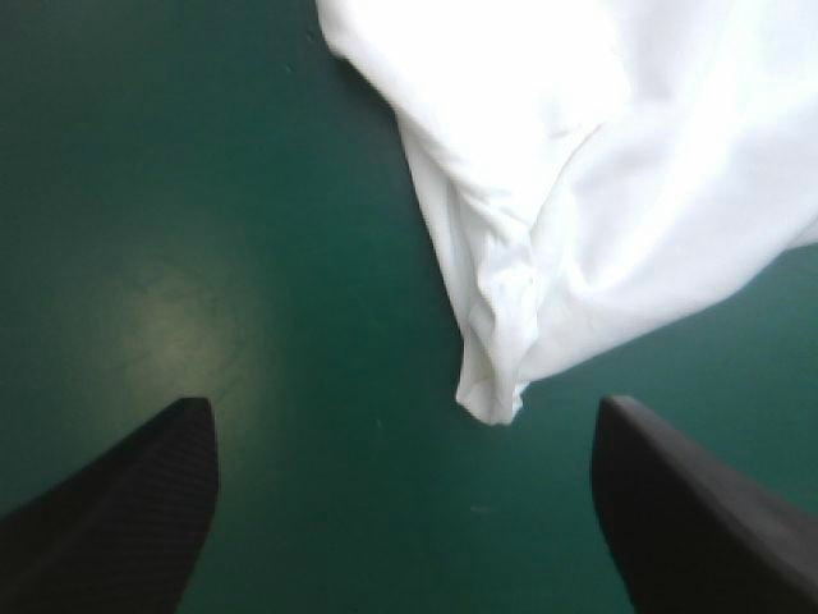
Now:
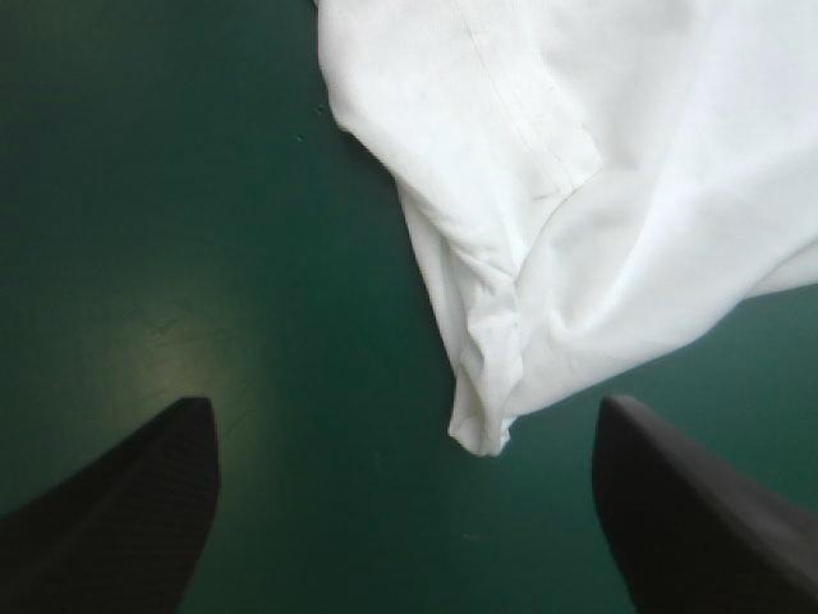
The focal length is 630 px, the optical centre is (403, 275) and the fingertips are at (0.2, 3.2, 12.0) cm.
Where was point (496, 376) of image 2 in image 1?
[509, 338]
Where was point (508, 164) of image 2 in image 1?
[524, 94]
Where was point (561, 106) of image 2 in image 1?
[588, 26]
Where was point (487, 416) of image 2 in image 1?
[498, 381]
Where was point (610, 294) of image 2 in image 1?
[635, 246]
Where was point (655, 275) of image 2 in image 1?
[686, 223]
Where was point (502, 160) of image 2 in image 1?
[518, 89]
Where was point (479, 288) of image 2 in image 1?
[491, 238]
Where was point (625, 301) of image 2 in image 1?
[652, 253]
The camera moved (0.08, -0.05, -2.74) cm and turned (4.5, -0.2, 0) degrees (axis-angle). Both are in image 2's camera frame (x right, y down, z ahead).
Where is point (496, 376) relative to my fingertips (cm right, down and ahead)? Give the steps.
Match in image 1: (509, 338)
Lens distortion: small
With the camera's turn undone = (509, 338) rotated by (-4.5, 0.2, 0) degrees = (512, 389)
Parallax in x = 512 − 496 = 16 px
Pixels from centre = 512 − 403 = 109 px
Depth = (focal length × move right − pixels from centre × move ahead) ÷ parallax = (630 × 0.08 − 109 × (-2.74)) ÷ 16 = (50.4 − (-298.66)) ÷ 16 = 349.06 ÷ 16 = 21.8 cm
Right of the camera = (x − centre x) × depth ÷ focal length = (496 − 403) × 21.8 ÷ 630 = 3.2 cm
Down from the camera = (y − centre y) × depth ÷ focal length = (376 − 275) × 21.8 ÷ 630 = 3.5 cm
From the fingertips = (right, down, depth) − fingertips = (3.2, 3.5, 21.8) − (0.2, 3.2, 12.0) = (3.0, 0.3, 9.8) cm
Between the fingers? no
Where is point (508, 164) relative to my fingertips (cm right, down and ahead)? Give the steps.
Match in image 1: (524, 94)
Lens distortion: small, but there's too little parallax to triangulate reliably
Depth ≈ 25.2 cm
Right of the camera = (x − centre x) × depth ÷ focal length = (508 − 403) × 25.2 ÷ 630 = 4.2 cm
Down from the camera = (y − centre y) × depth ÷ focal length = (164 − 275) × 25.2 ÷ 630 = -4.4 cm
From the fingertips = (right, down, depth) − fingertips = (4.2, -4.4, 25.2) − (0.2, 3.2, 12.0) = (4.0, -7.6, 13.2) cm
Between the fingers? no
